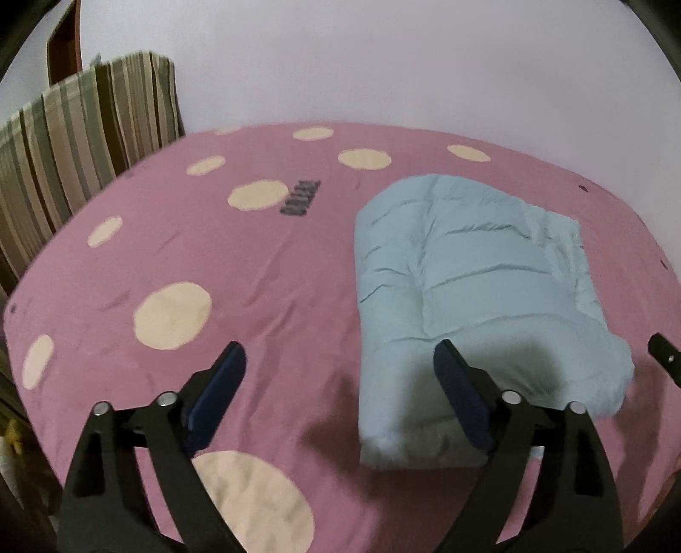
From the viewpoint of this photo, the surface at [518, 149] is 56 centimetres away.
As for the surface at [201, 330] and the surface at [221, 104], the farther away is the surface at [221, 104].
Taking depth into account, the surface at [221, 104] and the surface at [298, 377] are 99 centimetres apart.
Along the optical axis, the surface at [198, 198] lies beyond the surface at [298, 377] by 23 centimetres.
The estimated distance from the surface at [196, 360] to the surface at [198, 198] is 34 centimetres.
The nearer to the camera, of the surface at [196, 360] and the surface at [346, 495], is the surface at [346, 495].
